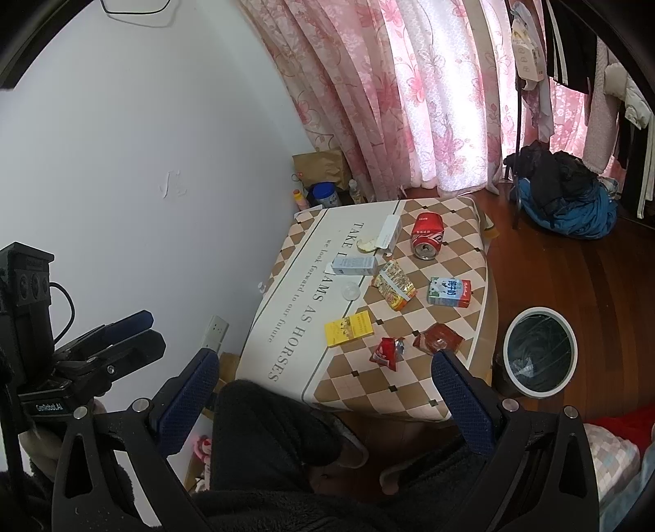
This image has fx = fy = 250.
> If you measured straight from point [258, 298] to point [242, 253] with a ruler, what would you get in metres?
0.231
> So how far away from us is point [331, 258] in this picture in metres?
0.666
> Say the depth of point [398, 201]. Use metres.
0.693
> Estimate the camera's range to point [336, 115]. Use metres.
0.938
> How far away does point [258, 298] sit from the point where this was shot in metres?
1.151
